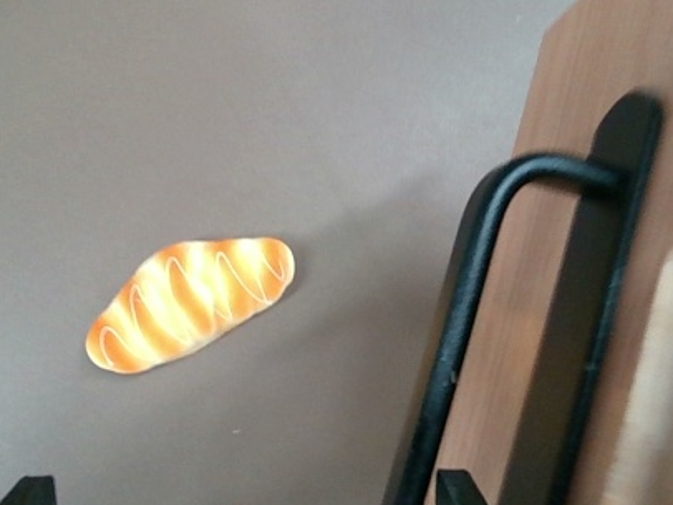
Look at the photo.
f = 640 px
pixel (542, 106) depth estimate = 9.8 in
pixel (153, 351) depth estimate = 14.2 in
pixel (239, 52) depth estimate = 15.6 in
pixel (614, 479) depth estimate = 5.7 in
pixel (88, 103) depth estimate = 15.2 in
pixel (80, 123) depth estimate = 15.2 in
